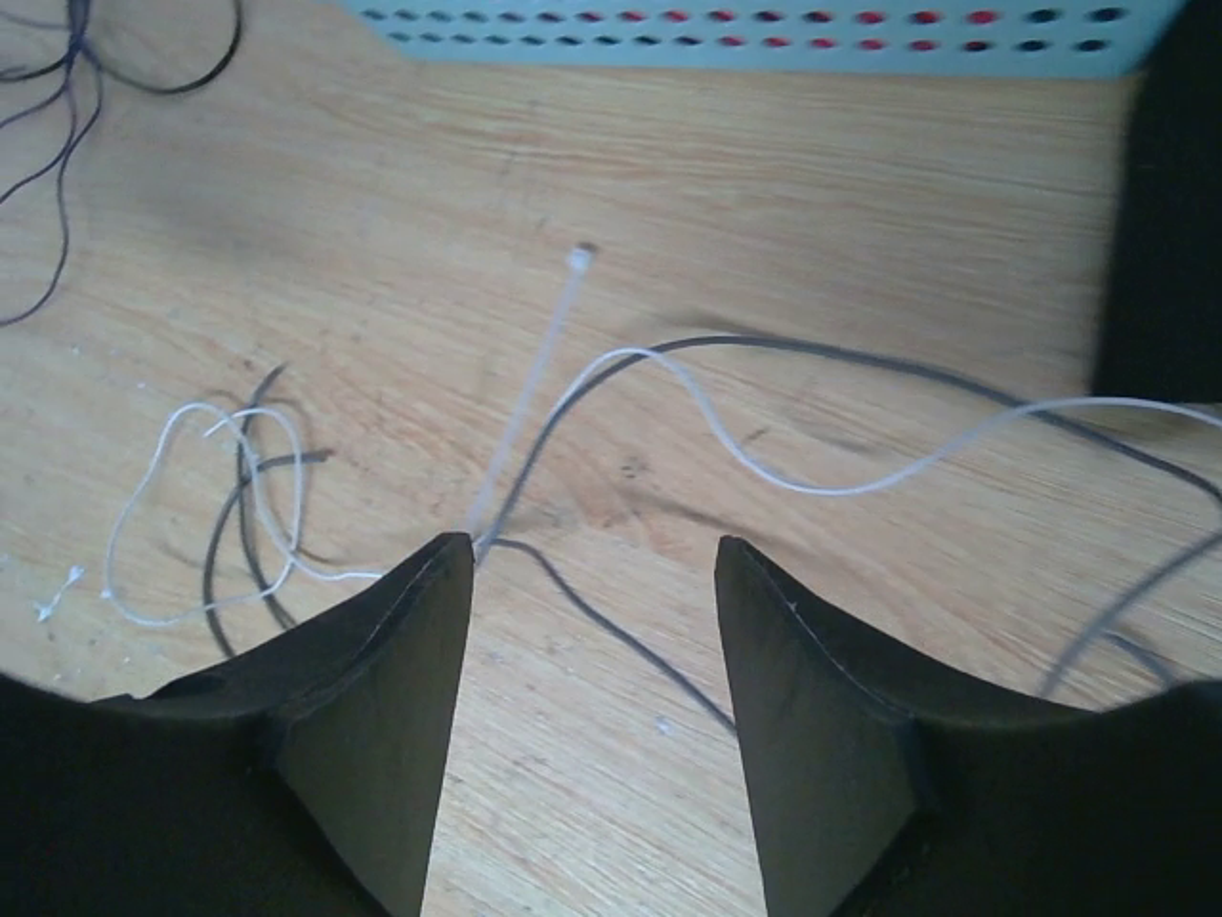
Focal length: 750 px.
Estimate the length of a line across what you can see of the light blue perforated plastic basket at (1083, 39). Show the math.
Physical size ≈ 25.8 cm
Opposite edges: (388, 39), (1156, 39)
Apparent size = 1156 − 388 = 768 px
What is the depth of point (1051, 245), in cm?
22.9
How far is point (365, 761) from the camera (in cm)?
8.9
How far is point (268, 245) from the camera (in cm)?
33.6
